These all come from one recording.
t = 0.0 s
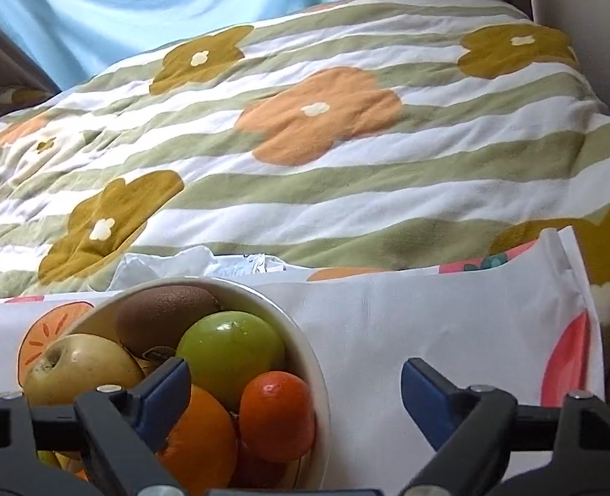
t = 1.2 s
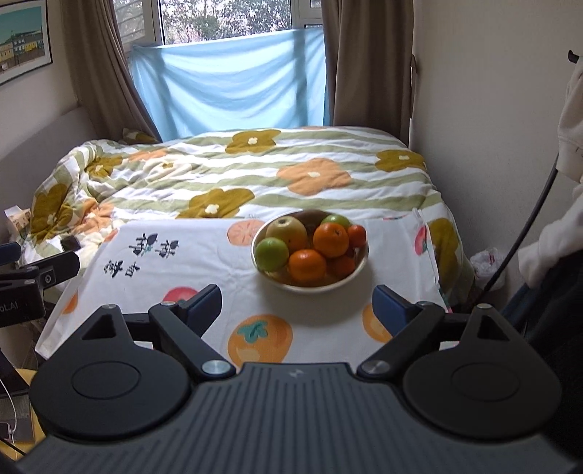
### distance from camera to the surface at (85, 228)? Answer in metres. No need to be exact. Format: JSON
{"result_m": 0.90}

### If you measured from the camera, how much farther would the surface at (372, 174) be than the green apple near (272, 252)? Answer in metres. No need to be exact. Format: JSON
{"result_m": 0.64}

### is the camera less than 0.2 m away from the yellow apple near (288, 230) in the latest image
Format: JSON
{"result": false}

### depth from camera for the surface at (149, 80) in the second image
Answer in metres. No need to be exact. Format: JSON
{"result_m": 1.47}

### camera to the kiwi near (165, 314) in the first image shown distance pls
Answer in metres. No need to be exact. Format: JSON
{"result_m": 0.24}

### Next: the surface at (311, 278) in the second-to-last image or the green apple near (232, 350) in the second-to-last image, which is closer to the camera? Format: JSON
{"result": "green apple near (232, 350) in the second-to-last image"}

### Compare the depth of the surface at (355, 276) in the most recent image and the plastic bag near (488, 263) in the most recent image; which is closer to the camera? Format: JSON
{"result": "surface at (355, 276) in the most recent image"}

